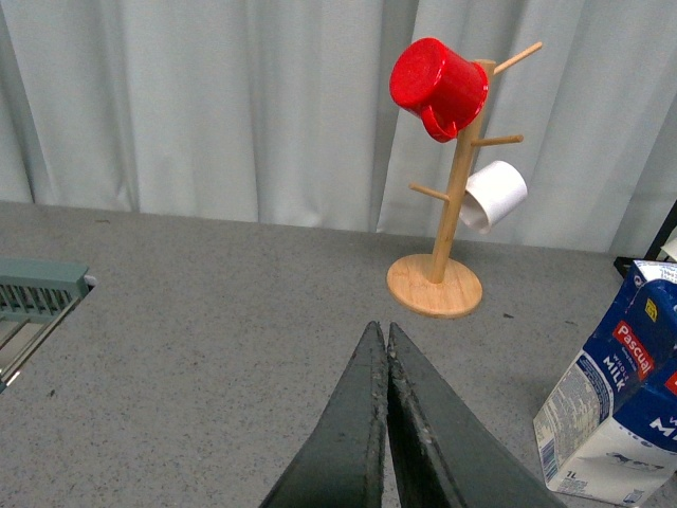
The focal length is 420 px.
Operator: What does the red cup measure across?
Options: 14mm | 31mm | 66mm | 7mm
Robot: 66mm
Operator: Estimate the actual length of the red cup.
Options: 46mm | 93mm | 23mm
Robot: 93mm
